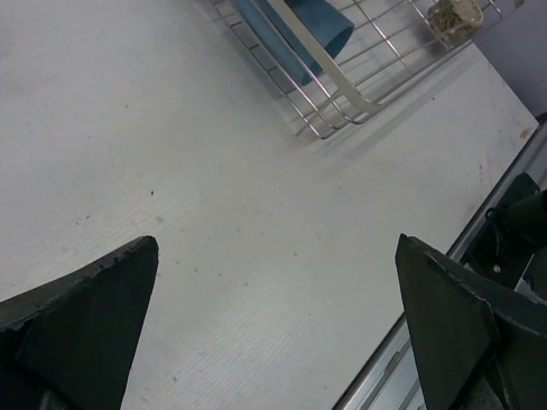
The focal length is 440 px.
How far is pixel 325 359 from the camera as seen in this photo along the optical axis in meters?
0.382

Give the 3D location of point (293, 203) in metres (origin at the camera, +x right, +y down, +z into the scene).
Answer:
(0.019, -0.002, 0.423)

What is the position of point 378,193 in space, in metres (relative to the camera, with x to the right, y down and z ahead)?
(0.116, -0.013, 0.477)

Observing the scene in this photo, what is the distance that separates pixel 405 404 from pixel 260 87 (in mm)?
338

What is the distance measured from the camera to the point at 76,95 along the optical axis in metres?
0.368

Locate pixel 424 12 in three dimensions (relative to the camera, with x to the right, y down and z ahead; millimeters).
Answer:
(230, -293, 642)

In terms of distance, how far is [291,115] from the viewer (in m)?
0.461

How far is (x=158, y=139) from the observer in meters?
0.386

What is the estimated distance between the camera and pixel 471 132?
0.593m

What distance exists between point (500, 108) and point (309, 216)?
41.8 cm

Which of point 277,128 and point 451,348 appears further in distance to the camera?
point 277,128

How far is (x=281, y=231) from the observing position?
1.336 ft

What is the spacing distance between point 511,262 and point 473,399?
0.484m

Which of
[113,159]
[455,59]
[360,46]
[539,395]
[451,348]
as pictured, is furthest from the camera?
[455,59]

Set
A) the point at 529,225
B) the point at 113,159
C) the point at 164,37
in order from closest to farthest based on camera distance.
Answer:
the point at 113,159 < the point at 164,37 < the point at 529,225

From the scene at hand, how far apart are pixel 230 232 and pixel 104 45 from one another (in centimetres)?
20.4

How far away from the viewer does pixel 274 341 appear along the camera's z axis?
1.205 ft

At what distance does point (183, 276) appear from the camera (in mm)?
354

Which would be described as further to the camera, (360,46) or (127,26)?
(360,46)

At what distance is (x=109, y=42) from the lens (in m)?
0.399

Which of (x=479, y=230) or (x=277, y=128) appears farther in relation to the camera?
(x=479, y=230)

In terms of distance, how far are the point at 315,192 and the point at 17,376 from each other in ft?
1.220

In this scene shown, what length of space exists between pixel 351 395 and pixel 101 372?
31.1 centimetres
